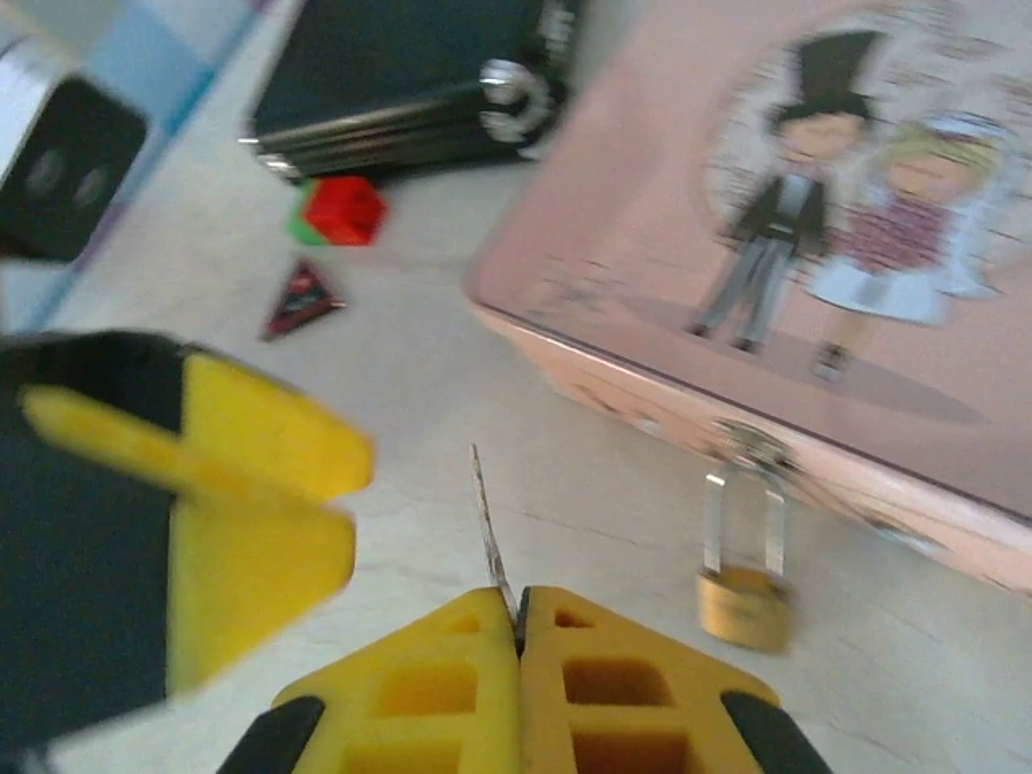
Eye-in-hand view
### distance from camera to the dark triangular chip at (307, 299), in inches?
16.2in

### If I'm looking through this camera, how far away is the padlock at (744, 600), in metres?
0.218m

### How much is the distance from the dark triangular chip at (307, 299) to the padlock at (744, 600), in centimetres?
31.6cm

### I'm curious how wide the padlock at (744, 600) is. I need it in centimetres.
2.9cm

